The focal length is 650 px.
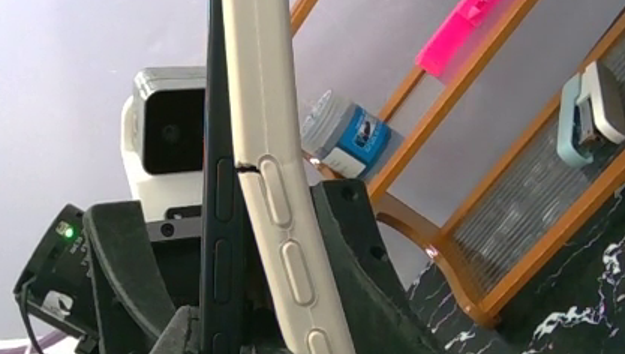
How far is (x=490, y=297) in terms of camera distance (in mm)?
571

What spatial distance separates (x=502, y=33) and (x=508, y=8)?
3.6cm

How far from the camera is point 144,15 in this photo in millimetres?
703

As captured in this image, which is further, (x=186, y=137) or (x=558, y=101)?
(x=558, y=101)

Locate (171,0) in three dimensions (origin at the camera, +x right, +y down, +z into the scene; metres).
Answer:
(-0.151, -0.186, 0.703)

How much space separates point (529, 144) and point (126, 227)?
0.541 meters

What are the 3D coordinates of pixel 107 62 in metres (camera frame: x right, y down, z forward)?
(-0.225, -0.124, 0.709)

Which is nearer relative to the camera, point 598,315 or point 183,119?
point 183,119

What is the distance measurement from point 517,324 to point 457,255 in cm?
12.8

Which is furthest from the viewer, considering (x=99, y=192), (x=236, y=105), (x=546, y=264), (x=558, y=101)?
(x=99, y=192)

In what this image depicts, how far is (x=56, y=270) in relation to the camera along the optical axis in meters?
0.309

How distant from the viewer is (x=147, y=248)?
242 mm

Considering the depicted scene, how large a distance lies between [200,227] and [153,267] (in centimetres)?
3.9

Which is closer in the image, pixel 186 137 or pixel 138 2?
pixel 186 137

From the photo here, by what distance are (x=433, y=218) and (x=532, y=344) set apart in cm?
26.8

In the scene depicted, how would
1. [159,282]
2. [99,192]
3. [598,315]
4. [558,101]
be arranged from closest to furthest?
1. [159,282]
2. [598,315]
3. [558,101]
4. [99,192]

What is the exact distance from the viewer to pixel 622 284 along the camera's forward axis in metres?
0.482

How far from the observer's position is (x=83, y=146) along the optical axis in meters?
0.725

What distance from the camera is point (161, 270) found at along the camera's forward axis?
0.257 meters

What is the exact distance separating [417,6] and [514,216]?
0.252 m

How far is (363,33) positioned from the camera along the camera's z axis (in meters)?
0.734

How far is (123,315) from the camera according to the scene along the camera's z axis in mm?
237

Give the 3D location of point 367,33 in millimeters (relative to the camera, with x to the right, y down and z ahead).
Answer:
(58, -154, 735)
